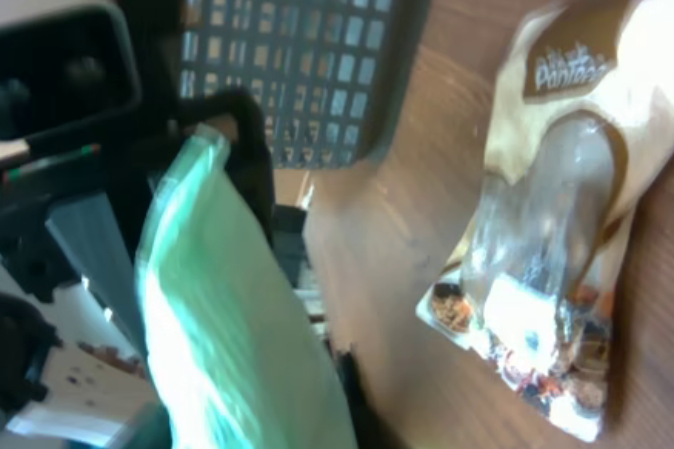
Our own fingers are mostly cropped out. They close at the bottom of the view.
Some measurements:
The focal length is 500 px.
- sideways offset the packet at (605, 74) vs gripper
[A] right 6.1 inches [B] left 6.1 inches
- [A] right 6.1 inches
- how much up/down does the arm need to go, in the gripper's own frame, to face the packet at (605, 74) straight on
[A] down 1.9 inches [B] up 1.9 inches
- [B] up 1.9 inches
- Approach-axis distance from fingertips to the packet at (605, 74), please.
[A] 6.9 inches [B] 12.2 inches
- [A] 6.9 inches
